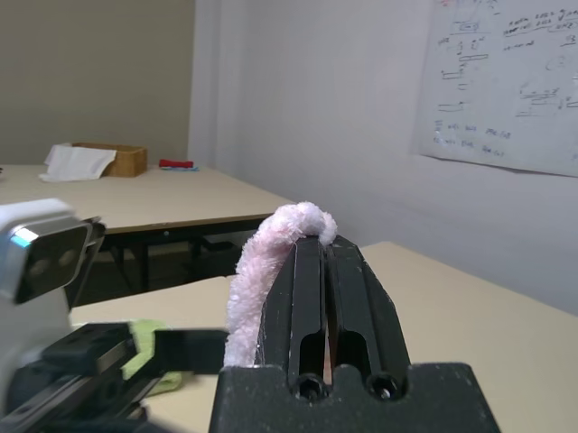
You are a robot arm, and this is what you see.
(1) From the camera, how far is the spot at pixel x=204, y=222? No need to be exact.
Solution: About 126cm.
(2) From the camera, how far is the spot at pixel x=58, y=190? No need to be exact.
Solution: About 144cm.
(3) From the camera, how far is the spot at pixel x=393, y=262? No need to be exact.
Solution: About 101cm.
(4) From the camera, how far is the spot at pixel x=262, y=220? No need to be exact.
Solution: About 139cm.
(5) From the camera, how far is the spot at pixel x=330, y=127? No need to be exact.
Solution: About 172cm.
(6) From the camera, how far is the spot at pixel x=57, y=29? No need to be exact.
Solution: About 188cm.
